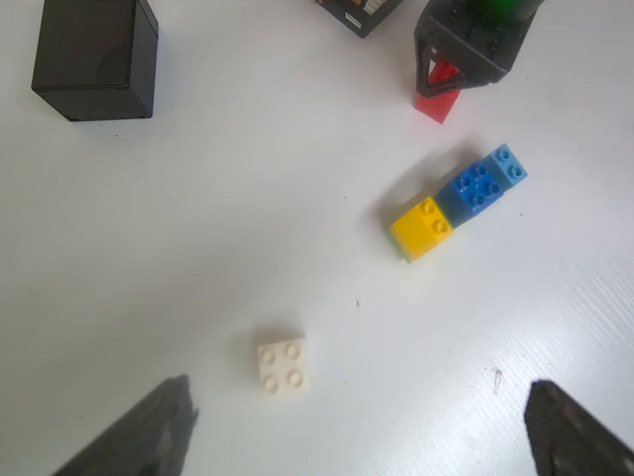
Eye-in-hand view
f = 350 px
side shift to align with the white brick (cm; use signs: + is left) ... 4.9
fingers to the white brick forward along the approach axis (cm) ... 9.4
